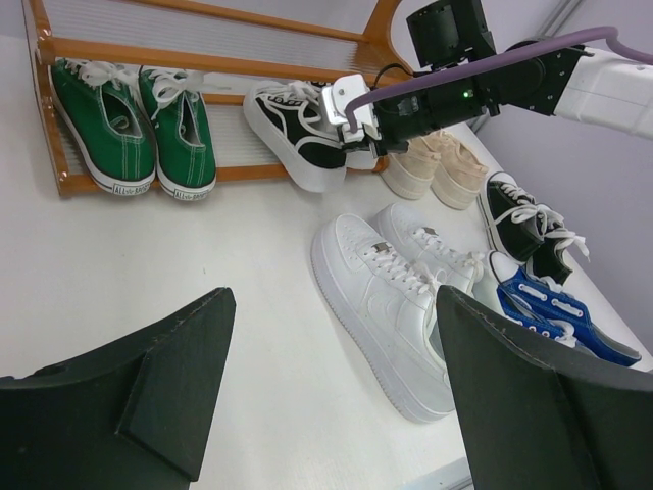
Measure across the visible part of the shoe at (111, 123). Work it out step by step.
Physical span ≈ 8.0 cm
Edges: (72, 133), (141, 116)
Span in the image = √((141 − 72)² + (133 − 116)²) = 71 px
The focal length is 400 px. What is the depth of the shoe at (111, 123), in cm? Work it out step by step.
Depth = focal length × physical span ÷ span in the image = 400 × 8.0 ÷ 71 = 45.1 cm
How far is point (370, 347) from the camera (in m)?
0.456
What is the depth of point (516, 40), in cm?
90.1
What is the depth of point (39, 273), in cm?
38.0
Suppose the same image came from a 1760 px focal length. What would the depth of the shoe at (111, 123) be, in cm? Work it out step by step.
Depth = focal length × physical span ÷ span in the image = 1760 × 8.0 ÷ 71 = 198.3 cm
